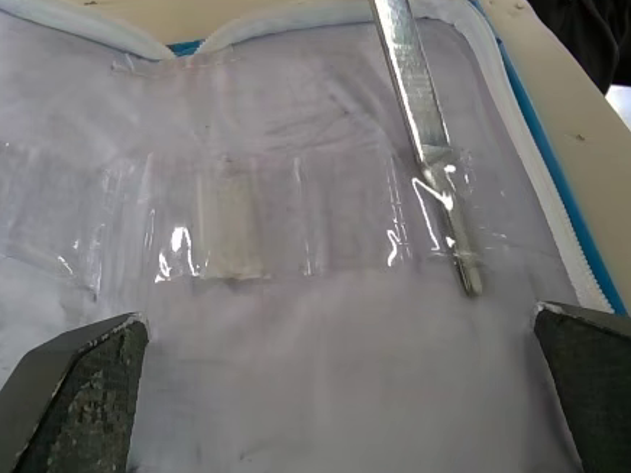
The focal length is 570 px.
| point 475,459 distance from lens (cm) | 9 |
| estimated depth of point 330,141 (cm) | 14 |
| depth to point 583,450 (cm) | 8 |
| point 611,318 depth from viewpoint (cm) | 9 |
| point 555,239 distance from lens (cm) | 12 |
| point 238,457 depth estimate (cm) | 8 |
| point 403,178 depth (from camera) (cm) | 13 |
